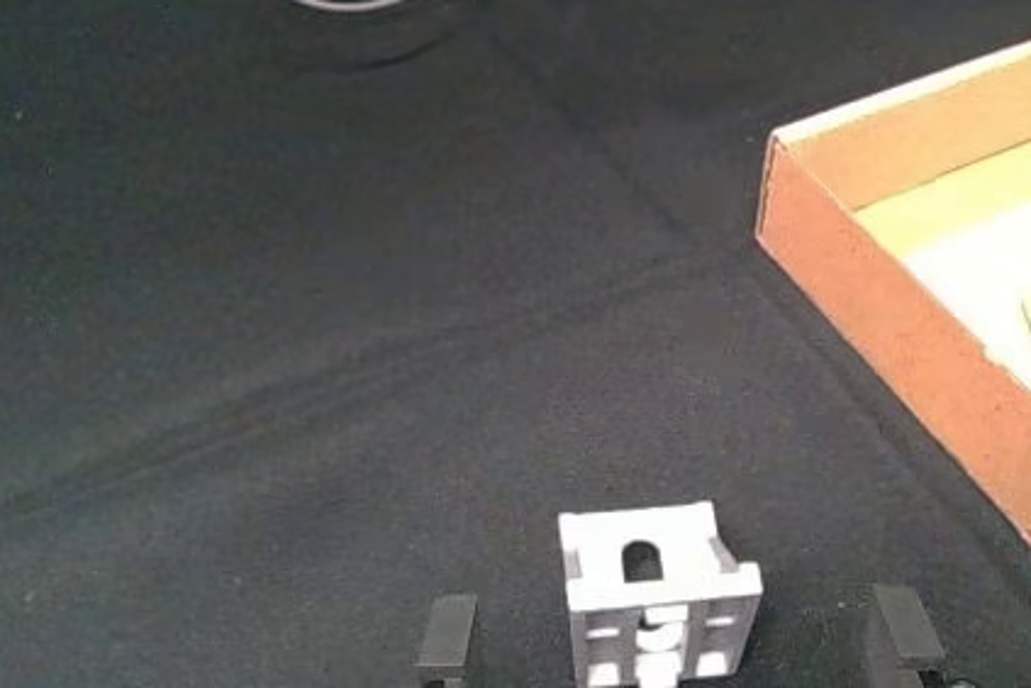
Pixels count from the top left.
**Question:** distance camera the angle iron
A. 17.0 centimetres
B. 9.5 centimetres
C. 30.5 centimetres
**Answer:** A. 17.0 centimetres

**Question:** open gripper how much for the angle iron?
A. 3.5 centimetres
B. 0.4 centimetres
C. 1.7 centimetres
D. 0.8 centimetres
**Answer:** A. 3.5 centimetres

